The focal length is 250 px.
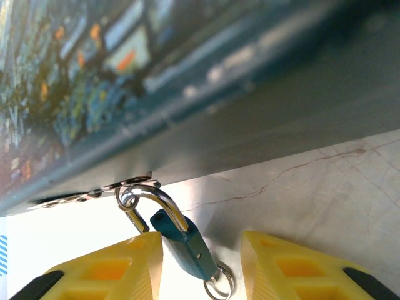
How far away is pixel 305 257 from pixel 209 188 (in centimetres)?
5.4

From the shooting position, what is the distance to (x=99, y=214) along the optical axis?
19.9 cm

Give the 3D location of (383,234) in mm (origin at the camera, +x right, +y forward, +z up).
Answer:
(53, 69, -24)

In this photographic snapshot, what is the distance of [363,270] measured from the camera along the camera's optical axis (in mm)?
62

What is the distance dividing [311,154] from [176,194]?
73mm

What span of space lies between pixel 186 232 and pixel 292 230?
3.8cm

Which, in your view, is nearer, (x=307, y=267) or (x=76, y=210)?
(x=307, y=267)

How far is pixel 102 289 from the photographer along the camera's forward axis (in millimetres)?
58

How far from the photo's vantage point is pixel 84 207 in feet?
0.725

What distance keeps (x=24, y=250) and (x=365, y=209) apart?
1.599 ft

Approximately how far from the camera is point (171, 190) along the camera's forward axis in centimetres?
13.5

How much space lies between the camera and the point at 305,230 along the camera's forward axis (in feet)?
0.276

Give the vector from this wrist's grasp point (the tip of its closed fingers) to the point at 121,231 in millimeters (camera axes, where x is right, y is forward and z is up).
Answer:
(-55, 80, -22)

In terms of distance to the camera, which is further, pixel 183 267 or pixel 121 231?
pixel 121 231

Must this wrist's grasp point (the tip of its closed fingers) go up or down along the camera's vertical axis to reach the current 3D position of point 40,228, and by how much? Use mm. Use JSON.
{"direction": "down", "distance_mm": 69}

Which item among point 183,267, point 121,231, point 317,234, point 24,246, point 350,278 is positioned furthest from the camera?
point 24,246

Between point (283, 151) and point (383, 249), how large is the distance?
39 mm

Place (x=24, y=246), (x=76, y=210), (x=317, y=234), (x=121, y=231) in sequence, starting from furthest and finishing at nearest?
(x=24, y=246) > (x=76, y=210) > (x=121, y=231) > (x=317, y=234)

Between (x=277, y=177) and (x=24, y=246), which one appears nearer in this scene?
(x=277, y=177)

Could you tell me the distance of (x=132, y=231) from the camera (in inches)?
6.43

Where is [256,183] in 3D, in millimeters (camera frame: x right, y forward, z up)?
(23, 98, -13)

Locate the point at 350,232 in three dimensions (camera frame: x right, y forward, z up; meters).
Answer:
(0.047, 0.075, -0.025)

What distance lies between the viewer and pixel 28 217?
0.377 meters

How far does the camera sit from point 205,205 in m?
0.117

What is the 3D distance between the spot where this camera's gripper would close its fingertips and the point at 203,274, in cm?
1.7

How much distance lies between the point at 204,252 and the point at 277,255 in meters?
0.036

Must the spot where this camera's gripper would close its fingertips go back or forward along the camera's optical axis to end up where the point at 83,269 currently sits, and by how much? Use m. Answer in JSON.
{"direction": "back", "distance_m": 0.028}
